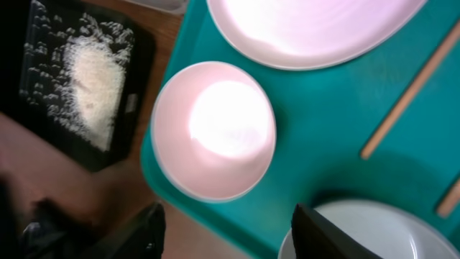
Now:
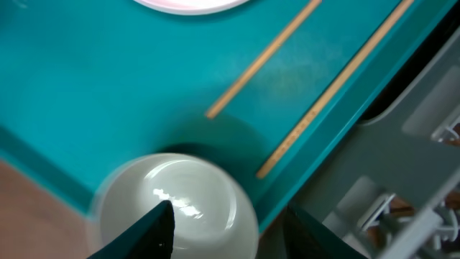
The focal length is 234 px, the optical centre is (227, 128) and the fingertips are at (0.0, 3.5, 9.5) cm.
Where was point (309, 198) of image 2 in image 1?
out of view
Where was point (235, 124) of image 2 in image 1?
[396, 159]
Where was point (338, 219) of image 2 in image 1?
out of view
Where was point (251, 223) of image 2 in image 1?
out of view
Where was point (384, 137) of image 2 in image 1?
out of view
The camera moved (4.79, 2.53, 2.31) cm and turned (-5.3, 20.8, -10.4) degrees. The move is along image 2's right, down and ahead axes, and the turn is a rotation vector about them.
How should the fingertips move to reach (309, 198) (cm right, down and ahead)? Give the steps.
Match in image 1: out of view, so can't triangulate
Depth by eye ≈ 19.1 cm
Right of the camera = (x - centre x) · depth / focal length = (309 - 227) · 19.1 / 234 = 6.7 cm
Down from the camera = (y - centre y) · depth / focal length = (198 - 128) · 19.1 / 234 = 5.7 cm
From the fingertips = (right, down, depth) - fingertips = (6.7, 5.7, 19.1) - (0.0, 3.5, 9.5) = (6.7, 2.2, 9.6) cm
If I closed now, would that point be between the fingertips? no
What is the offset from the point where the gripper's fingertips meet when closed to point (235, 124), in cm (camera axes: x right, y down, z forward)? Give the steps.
Match in image 1: (396, 159)
Lens distortion: small
Without the rotation = (396, 159) rotated by (5.3, -20.8, 10.4) degrees = (284, 152)
Shift in x = 284 - 235 = 49 px
Pixels from centre = 284 - 227 = 57 px
Depth = (focal length · move right - pixels from centre · move ahead) / shift = (234 · 4.79 - 57 · 2.31) / 49 = (1120.86 - 131.67) / 49 = 989.19 / 49 = 20.2 cm
Right of the camera = (x - centre x) · depth / focal length = (235 - 227) · 20.2 / 234 = 0.7 cm
Down from the camera = (y - centre y) · depth / focal length = (124 - 128) · 20.2 / 234 = -0.3 cm
From the fingertips = (right, down, depth) - fingertips = (0.7, -0.3, 20.2) - (0.0, 3.5, 9.5) = (0.7, -3.8, 10.7) cm
If I closed now, would that point be between the fingertips? no
